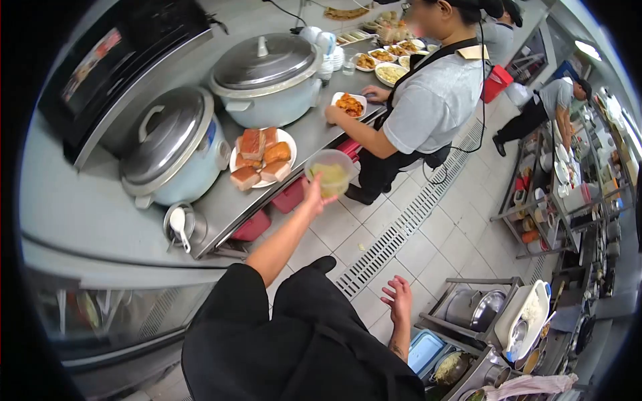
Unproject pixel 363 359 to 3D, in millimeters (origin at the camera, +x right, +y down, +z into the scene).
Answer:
(35, 202, 215)

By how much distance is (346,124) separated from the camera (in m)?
0.67

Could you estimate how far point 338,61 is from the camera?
0.87 metres

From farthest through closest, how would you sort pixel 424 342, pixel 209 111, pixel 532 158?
pixel 532 158, pixel 424 342, pixel 209 111

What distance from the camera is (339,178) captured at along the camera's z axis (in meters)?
0.64

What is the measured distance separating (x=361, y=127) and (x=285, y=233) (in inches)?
16.06

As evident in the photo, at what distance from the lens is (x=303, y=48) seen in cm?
59.1

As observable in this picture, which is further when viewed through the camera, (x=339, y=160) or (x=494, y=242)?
(x=494, y=242)

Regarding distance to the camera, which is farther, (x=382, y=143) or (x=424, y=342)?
(x=424, y=342)

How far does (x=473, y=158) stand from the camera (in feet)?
5.94

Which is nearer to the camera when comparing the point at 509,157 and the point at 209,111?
the point at 209,111

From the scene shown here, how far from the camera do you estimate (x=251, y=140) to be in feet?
2.08

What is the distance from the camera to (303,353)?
17.8cm

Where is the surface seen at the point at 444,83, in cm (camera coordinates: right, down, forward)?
(24.3, -27.9, 36.3)

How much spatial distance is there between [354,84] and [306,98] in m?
0.47

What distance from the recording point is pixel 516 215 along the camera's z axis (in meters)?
1.26

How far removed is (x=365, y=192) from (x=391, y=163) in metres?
0.38

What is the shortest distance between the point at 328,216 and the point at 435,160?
0.94 metres

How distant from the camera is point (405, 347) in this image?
42.0 centimetres

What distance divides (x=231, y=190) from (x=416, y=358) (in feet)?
4.28

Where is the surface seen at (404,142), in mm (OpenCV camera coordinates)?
(177, -168, 513)

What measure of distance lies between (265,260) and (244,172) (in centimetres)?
38.7

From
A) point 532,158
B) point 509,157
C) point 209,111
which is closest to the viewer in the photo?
point 209,111
